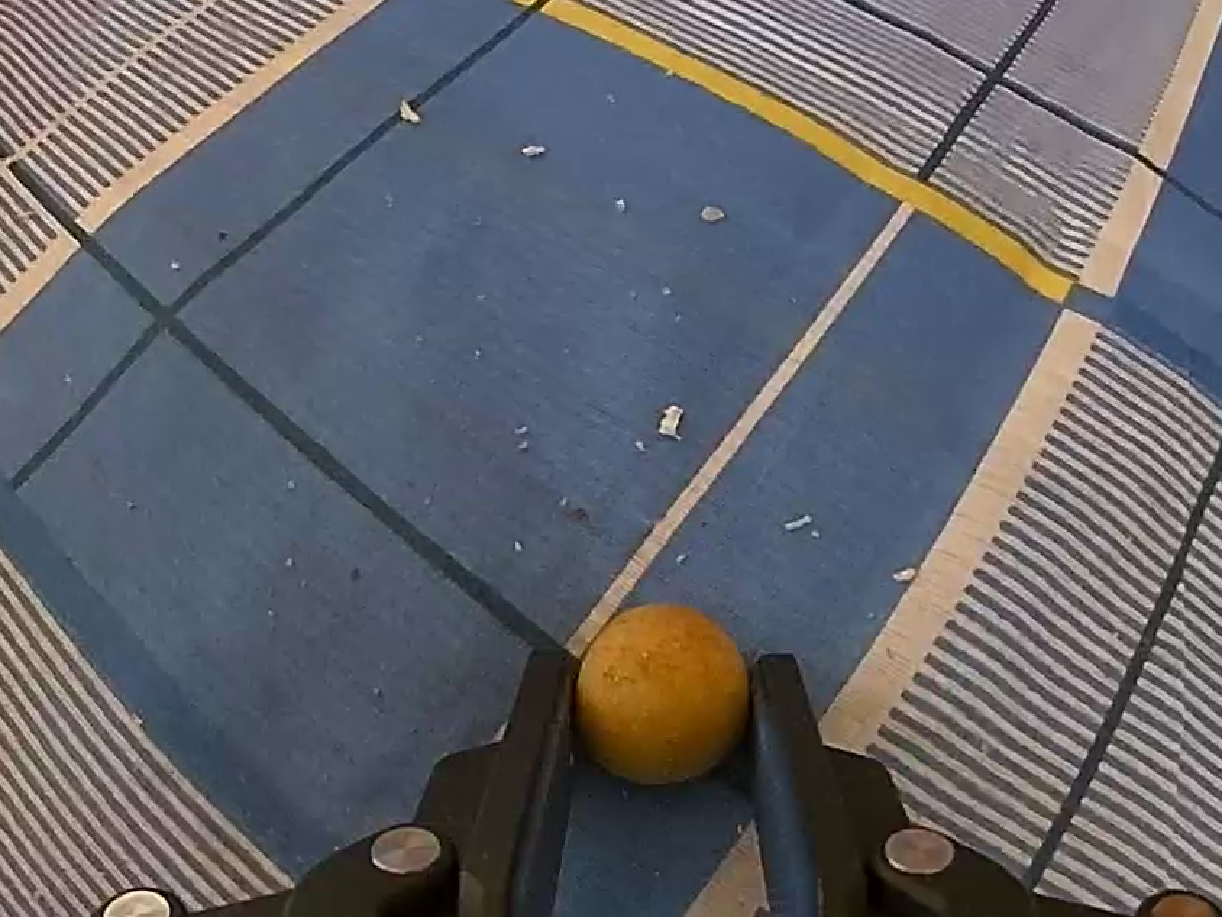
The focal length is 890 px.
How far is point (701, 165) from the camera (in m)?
0.162
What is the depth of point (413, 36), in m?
0.177
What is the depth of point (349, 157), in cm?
16.1
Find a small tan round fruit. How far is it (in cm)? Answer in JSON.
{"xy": [660, 694], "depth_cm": 10.6}
